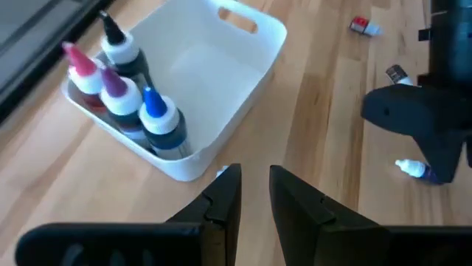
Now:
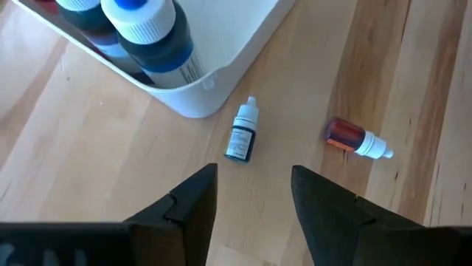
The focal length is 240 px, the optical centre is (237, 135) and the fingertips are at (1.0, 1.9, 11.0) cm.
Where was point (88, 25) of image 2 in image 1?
[123, 121]
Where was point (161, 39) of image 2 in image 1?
[169, 132]
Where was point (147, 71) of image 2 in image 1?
[156, 148]
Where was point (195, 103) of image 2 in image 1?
[186, 171]
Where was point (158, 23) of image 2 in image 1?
[169, 124]
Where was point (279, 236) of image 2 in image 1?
out of view
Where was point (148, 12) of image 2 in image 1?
[165, 118]
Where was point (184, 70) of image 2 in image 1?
[180, 148]
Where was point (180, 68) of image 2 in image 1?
[178, 147]
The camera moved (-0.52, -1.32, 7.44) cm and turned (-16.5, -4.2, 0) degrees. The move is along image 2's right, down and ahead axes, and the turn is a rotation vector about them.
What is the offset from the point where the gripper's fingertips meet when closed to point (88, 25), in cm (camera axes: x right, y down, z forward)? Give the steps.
Same point in image 1: (123, 121)
Lens distortion: small
Corrected for the turn = (123, 121) rotated by (16.5, 4.2, 0) degrees = (138, 50)
Shift in x = 138 − 88 = 50 px
Pixels from centre = 138 − 237 = -99 px
Depth = (focal length × move right − pixels from centre × move ahead) / shift = (240 × (-0.52) − (-99) × 7.44) / 50 = (-124.8 − (-736.56)) / 50 = 611.76 / 50 = 12.2 cm
Right of the camera ≈ -7.7 cm
Down from the camera ≈ -5.7 cm
Offset = (right, down, depth) − fingertips = (-7.7, -5.7, 12.2) − (1.0, 1.9, 11.0) = (-8.7, -7.6, 1.2) cm
Would the fingertips close on that exact spot? no
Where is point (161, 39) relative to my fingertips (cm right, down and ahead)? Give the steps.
Same point in image 1: (169, 132)
Lens distortion: small
Corrected for the turn = (169, 132) rotated by (16.5, 4.2, 0) degrees = (185, 61)
Shift in x = 185 − 161 = 24 px
Pixels from centre = 185 − 237 = -52 px
Depth = (focal length × move right − pixels from centre × move ahead) / shift = (240 × (-0.52) − (-52) × 7.44) / 24 = (-124.8 − (-386.88)) / 24 = 262.08 / 24 = 10.9 cm
Right of the camera = (x − centre x) × depth / focal length = (161 − 237) × 10.9 / 240 = -3.5 cm
Down from the camera = (y − centre y) × depth / focal length = (39 − 135) × 10.9 / 240 = -4.4 cm
Offset = (right, down, depth) − fingertips = (-3.5, -4.4, 10.9) − (1.0, 1.9, 11.0) = (-4.5, -6.3, -0.1) cm
Would the fingertips close on that exact spot? no
